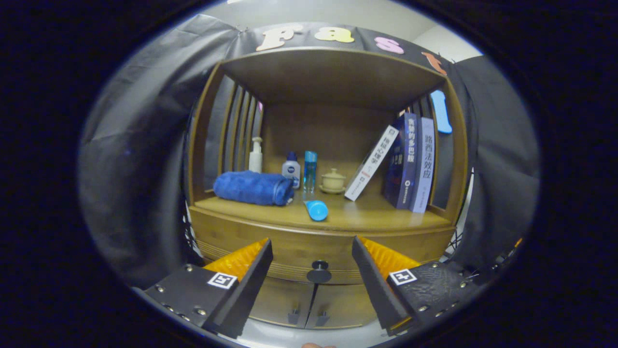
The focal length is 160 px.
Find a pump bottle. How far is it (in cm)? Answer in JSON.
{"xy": [256, 154], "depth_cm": 49.9}
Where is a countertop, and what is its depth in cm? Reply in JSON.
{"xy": [376, 215], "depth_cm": 29.9}
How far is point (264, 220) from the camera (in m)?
0.246
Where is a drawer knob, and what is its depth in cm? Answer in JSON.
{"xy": [318, 273], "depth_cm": 19.2}
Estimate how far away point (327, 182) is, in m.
0.486
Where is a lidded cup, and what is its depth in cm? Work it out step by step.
Pixel: (333, 180)
Edges: (321, 180), (345, 181)
Apparent size = √((345 - 321)² + (181 - 180)²) = 24 px
Actual size ≈ 7.3 cm
Distance = focal length · actual size / apparent size = 160 · 7.3 / 24 = 48.7 cm
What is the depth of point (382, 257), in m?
0.101
